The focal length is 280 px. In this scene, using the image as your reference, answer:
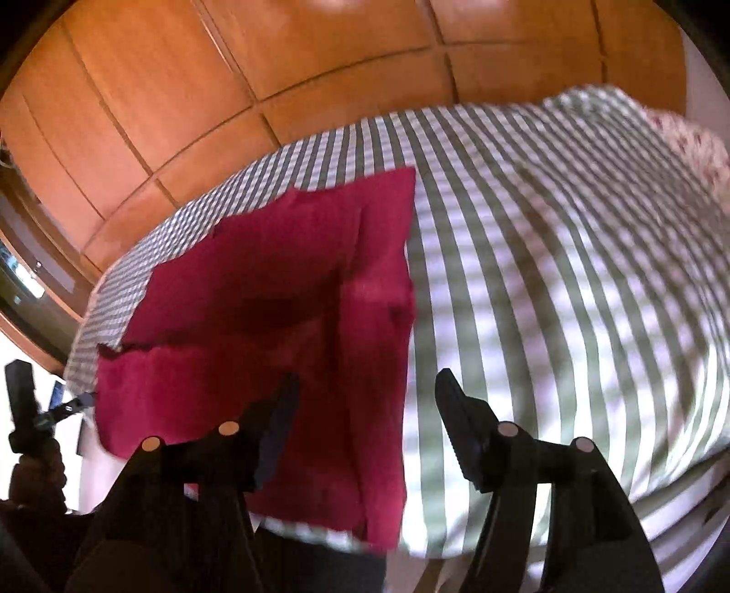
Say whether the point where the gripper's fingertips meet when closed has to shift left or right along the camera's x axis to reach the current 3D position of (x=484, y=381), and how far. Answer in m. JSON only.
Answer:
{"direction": "right", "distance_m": 0.075}

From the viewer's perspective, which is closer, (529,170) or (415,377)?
(415,377)

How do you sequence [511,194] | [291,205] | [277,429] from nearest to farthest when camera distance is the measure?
[277,429], [511,194], [291,205]

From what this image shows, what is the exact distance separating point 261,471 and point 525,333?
0.174 meters

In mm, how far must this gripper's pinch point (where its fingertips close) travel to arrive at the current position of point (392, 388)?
50

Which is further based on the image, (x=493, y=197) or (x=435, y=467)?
(x=493, y=197)

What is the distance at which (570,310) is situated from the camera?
0.513 ft

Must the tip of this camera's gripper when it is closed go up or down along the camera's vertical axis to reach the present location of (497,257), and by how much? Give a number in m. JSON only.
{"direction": "up", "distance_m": 0.077}

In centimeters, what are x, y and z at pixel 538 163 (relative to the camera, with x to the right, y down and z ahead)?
(22.6, -18.6, 27.8)

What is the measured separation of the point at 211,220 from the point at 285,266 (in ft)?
1.068

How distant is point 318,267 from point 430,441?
180 millimetres

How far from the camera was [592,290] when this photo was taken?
0.538 ft

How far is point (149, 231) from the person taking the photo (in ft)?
2.368

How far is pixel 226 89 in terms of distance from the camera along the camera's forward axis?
409 millimetres

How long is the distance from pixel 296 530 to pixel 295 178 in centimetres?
46.8

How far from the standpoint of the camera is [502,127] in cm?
33.8

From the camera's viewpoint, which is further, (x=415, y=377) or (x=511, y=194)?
(x=511, y=194)

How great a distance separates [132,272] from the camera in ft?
1.780

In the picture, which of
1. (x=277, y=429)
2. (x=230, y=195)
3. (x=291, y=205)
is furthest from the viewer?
(x=230, y=195)

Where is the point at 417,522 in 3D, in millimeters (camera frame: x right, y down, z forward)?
(32, 131, 131)

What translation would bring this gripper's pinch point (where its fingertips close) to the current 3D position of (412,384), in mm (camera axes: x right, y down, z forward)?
(30, 14, 46)

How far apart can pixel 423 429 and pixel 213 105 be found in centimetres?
70.0

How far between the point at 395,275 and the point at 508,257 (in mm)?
97

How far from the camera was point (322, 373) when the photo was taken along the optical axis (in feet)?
0.646

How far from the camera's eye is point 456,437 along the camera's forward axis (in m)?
0.085

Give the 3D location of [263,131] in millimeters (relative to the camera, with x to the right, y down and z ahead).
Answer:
(-226, -392, 507)

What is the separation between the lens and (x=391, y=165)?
349mm
